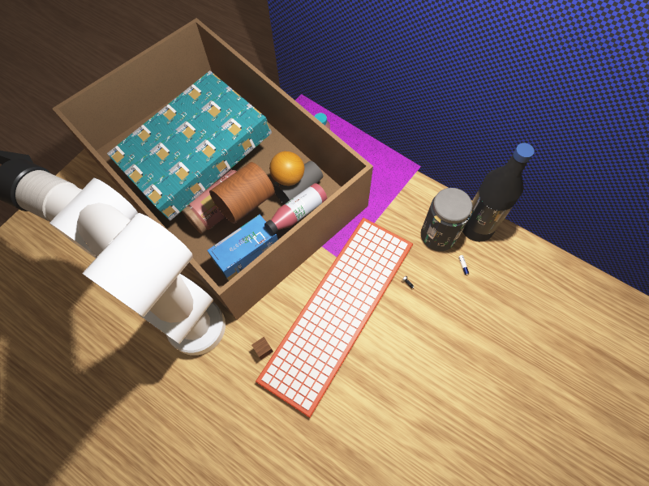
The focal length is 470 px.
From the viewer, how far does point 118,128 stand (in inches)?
47.25

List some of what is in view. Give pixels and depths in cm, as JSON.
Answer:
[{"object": "cube", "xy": [262, 347], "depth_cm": 95.7}, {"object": "box", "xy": [242, 247], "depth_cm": 99.6}, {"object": "bottle", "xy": [497, 195], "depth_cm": 90.4}]

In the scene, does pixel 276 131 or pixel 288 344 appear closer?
pixel 288 344

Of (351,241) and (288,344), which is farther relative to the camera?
(351,241)

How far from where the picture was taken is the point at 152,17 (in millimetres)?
2342

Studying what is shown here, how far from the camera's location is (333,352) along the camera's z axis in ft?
3.157

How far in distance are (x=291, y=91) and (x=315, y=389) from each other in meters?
1.303

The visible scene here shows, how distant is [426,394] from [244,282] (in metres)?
0.424

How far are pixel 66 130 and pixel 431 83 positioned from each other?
1.592 m

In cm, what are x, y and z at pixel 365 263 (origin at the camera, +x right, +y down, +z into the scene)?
(9.0, 4.6, 104.2)

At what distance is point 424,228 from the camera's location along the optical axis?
1.036 metres

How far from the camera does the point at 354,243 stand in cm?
106.2

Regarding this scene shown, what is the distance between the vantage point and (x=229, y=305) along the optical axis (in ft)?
3.044

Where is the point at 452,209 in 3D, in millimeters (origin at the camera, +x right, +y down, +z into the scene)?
(255, -67, 942)

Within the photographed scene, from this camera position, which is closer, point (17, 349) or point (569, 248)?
point (17, 349)

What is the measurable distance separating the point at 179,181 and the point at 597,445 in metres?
0.979

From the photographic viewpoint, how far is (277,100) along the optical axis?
1.088 metres

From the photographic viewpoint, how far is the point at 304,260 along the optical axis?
1061mm
